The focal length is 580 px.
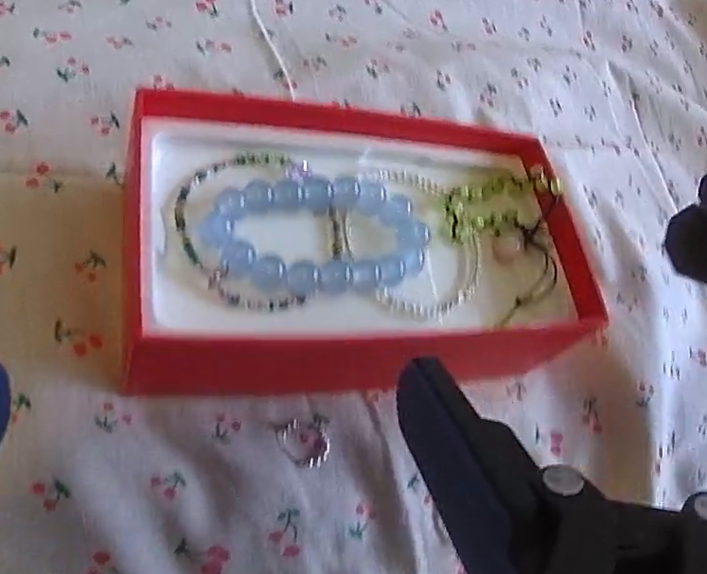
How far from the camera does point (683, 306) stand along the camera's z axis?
325 millimetres

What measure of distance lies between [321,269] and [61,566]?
0.13m

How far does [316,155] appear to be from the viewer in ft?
0.71

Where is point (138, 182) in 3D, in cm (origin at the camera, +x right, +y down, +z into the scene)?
(-6.3, -3.1, 16.1)

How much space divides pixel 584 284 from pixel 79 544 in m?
0.21

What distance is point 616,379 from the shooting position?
262mm

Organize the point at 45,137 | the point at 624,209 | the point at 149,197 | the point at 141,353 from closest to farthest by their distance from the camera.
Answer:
1. the point at 141,353
2. the point at 149,197
3. the point at 45,137
4. the point at 624,209

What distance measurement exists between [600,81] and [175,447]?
0.36m

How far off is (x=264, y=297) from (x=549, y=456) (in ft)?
0.49

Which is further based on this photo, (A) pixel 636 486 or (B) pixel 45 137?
(A) pixel 636 486

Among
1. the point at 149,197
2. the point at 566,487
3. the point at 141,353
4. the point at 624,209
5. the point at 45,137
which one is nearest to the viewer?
the point at 566,487

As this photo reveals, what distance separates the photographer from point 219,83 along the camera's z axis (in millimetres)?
248

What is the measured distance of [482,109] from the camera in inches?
12.47

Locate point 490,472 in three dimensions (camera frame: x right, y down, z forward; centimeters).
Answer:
(2.2, 2.9, 8.6)

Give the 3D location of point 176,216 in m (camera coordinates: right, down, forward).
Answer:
(-0.057, -0.023, 0.180)

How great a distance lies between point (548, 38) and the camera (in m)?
0.40

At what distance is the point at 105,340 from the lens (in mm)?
188

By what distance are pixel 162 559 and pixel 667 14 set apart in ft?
1.86

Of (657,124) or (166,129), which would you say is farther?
(657,124)

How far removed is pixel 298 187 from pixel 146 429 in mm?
99

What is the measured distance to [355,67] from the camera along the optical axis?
0.29m

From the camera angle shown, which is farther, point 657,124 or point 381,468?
point 657,124

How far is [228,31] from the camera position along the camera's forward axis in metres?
0.27
